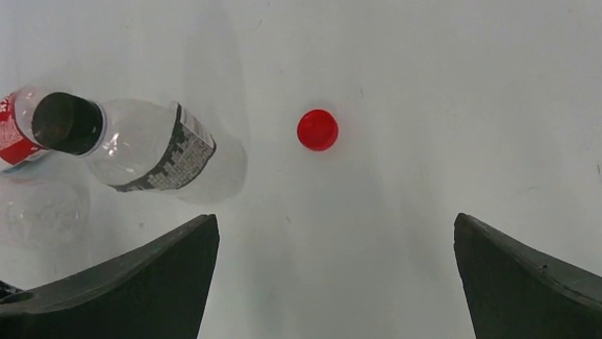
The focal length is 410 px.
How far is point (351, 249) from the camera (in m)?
0.300
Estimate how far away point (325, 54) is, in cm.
34.5
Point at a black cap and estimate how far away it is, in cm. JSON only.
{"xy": [68, 123], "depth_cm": 20.8}
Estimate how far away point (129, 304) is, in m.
0.088
